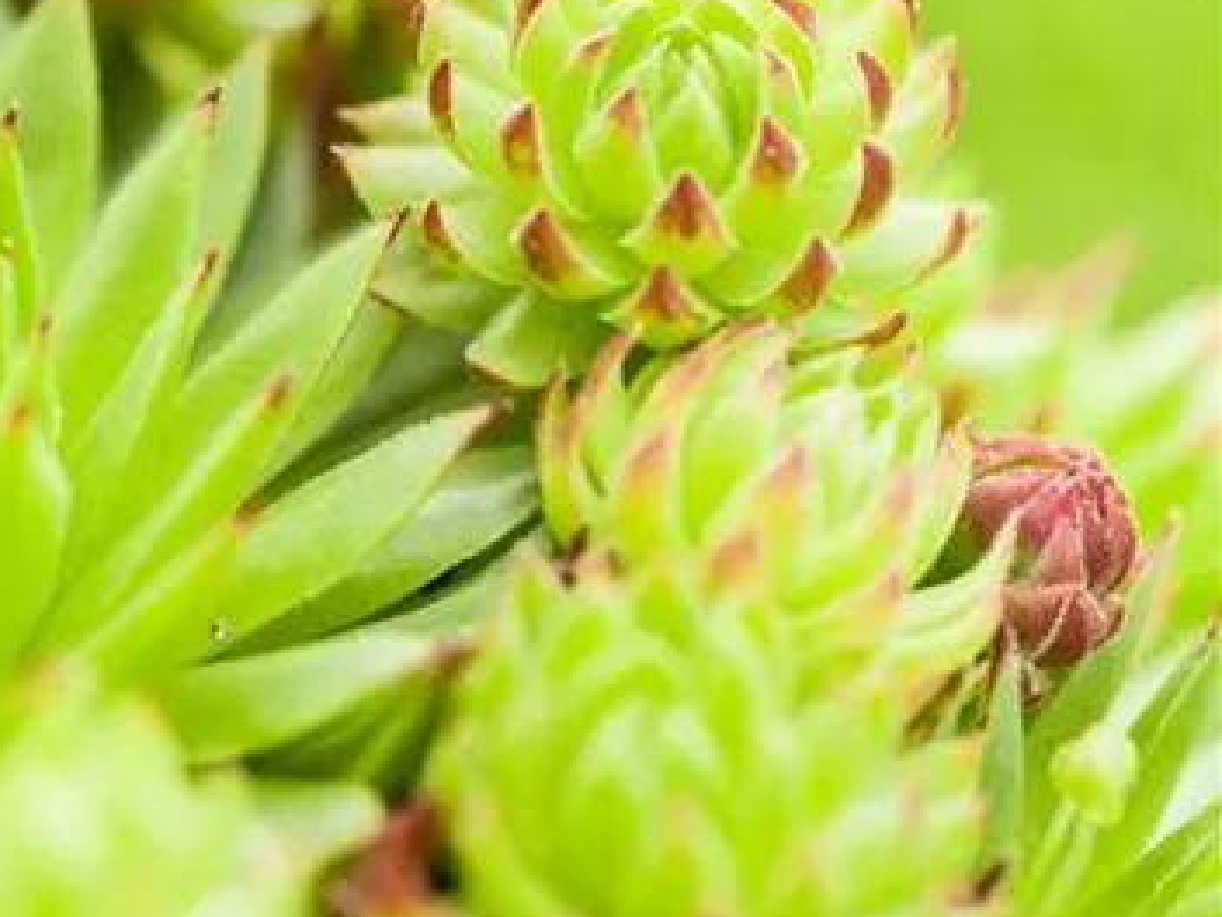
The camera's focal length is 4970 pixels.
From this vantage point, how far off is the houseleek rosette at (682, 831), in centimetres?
21.2 centimetres
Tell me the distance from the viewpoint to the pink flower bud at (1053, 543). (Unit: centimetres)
23.9 centimetres
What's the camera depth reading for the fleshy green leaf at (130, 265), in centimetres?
25.6 centimetres
